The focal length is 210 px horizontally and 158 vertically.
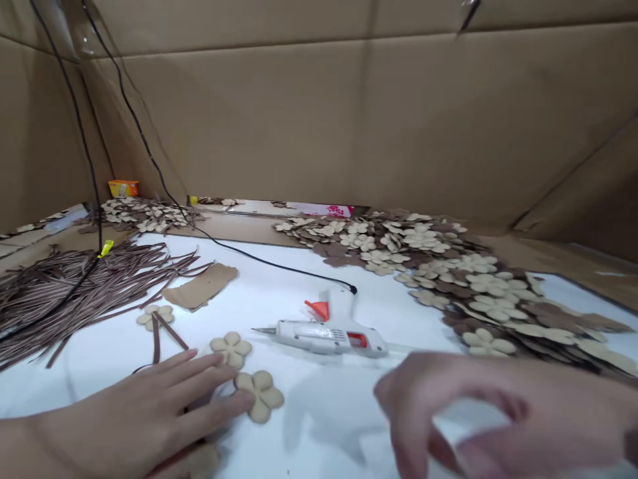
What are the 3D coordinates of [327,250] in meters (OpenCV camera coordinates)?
(0.011, 0.029, 0.470)

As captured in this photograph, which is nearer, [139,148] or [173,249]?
[173,249]

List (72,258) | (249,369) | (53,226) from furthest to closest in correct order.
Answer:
(53,226) → (72,258) → (249,369)

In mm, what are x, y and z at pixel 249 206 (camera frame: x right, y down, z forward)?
(-213, -142, 659)

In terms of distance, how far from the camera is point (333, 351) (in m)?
0.251

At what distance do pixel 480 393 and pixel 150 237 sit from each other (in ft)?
1.644

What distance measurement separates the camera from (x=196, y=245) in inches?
15.33

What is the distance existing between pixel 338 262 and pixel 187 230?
1.119ft

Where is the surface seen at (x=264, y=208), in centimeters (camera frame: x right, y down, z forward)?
(-16.4, -13.2, 66.4)

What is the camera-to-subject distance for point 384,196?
0.604m

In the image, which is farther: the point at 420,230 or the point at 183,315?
the point at 420,230

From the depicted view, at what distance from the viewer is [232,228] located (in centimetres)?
48.6

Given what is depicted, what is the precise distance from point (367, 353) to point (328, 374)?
0.059 m

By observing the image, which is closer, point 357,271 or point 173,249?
point 173,249

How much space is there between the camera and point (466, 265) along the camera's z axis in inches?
19.26

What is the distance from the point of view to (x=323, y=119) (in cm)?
46.9

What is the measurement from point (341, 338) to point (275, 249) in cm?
24.2

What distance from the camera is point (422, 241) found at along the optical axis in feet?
1.630

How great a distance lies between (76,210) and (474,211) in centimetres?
103.2

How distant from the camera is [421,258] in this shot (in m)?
0.496

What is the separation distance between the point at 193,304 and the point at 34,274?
0.261 m

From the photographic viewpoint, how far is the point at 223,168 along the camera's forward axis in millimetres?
477

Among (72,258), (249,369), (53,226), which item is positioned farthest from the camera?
(53,226)
